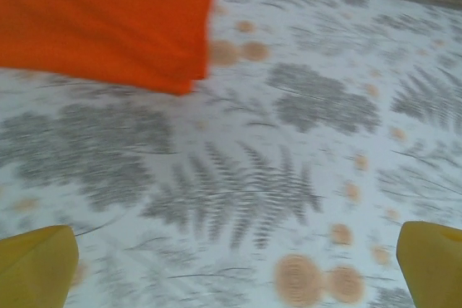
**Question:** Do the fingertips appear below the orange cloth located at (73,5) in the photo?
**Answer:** Yes.

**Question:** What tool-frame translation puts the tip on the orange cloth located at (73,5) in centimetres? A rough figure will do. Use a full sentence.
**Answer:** Using the gripper's own axes, the move from the fingertips to the orange cloth is 17 cm to the left, 3 cm up and 29 cm forward.

